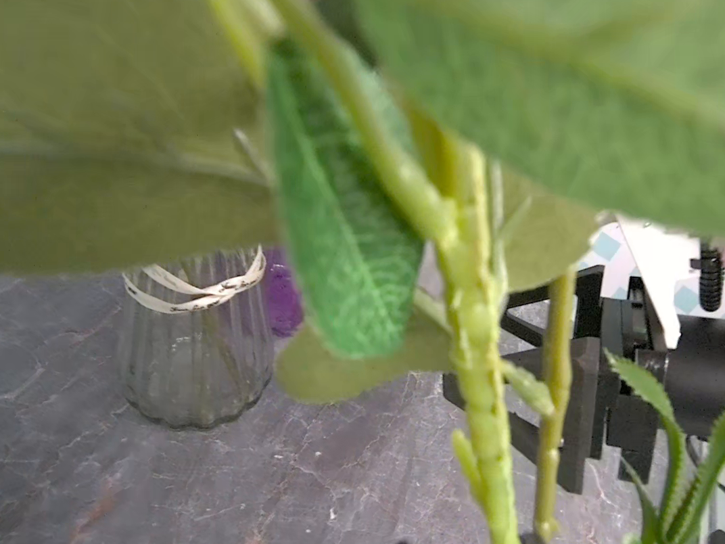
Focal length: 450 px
Operator: How far into the scene is the spot at [7, 507], counting from the camera? Use metres. Number only.
Robot: 0.323
Operator: Please verify whether the lens is less than 0.3 m from the spot at [408, 440]. Return a boolean.
Robot: false
Operator: What's the range from the camera to the spot at [146, 542]? Use metres. Number only.
Robot: 0.318
Operator: Camera distance of the spot at [79, 389]? Use metres. Number only.
Robot: 0.386
Operator: I want to know how far the spot at [5, 335] is from the camera. Use metres. Number only.
Robot: 0.408
Operator: In this photo, does the spot at [293, 478] lie less than 0.3 m from the point the shot was taken from? Return a boolean.
Robot: false
